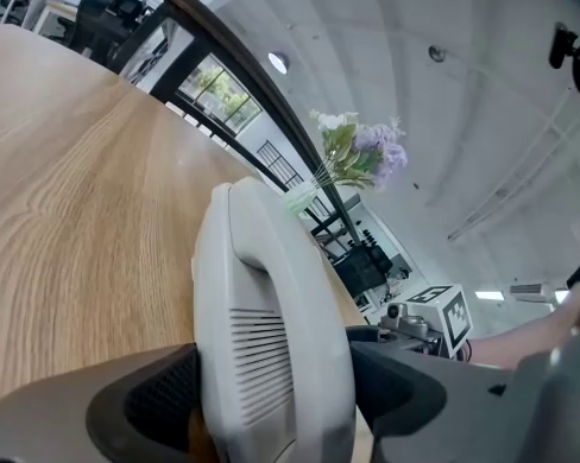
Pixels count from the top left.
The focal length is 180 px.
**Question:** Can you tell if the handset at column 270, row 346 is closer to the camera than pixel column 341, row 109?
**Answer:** Yes

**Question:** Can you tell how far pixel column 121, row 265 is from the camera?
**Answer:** 8.4 cm

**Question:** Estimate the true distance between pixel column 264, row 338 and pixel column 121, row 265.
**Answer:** 10.1 cm

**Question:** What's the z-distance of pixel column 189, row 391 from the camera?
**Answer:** 6.9 cm

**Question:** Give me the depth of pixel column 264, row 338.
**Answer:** 9.0 cm

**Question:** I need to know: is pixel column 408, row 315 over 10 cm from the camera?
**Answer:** Yes

